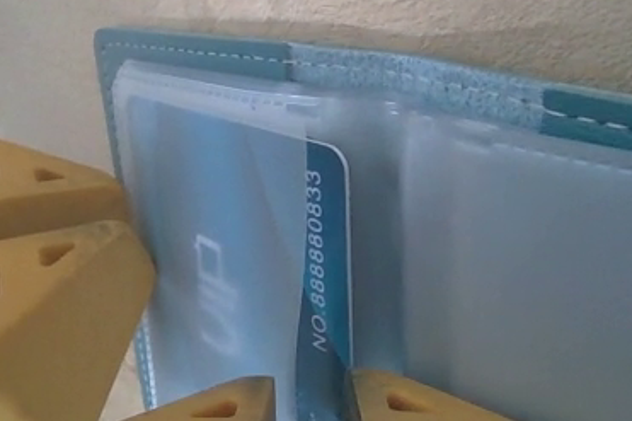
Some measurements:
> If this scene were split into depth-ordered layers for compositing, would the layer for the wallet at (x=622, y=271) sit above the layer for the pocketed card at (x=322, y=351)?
Yes.
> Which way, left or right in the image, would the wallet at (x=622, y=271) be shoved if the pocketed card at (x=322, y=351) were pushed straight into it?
Right.
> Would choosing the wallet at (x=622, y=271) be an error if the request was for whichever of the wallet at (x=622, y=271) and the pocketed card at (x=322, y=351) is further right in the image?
No.
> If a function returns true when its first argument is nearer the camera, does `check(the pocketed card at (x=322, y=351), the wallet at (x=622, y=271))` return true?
No.
